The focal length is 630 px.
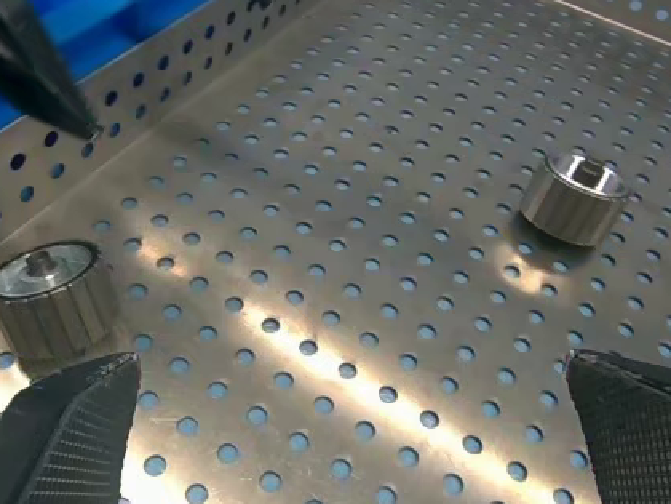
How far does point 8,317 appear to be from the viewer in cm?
18.1

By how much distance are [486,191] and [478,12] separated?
16.2 centimetres

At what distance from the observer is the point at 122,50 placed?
0.251 meters

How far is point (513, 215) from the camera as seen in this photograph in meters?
0.292

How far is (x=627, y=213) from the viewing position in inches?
12.22

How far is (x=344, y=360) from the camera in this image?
224mm

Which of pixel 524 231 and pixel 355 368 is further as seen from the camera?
pixel 524 231

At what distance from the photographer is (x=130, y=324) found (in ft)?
0.712

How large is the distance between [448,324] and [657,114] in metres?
0.209

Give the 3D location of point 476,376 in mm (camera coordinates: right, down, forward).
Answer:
(51, 45, 231)

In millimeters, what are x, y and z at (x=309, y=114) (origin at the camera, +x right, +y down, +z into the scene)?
(-13, -66, 310)

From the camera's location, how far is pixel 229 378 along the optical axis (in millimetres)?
210

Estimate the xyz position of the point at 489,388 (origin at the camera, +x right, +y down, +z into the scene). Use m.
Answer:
(0.055, 0.049, 0.229)

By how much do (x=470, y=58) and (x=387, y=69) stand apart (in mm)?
55

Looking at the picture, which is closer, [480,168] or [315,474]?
[315,474]

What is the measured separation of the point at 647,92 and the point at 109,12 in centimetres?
30.0

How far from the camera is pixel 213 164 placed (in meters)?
0.276

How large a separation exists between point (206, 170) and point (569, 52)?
0.244 metres

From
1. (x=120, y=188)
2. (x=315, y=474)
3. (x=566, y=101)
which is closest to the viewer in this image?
(x=315, y=474)

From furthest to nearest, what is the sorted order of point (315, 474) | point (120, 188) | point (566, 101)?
point (566, 101) > point (120, 188) > point (315, 474)

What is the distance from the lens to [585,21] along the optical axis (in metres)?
0.424
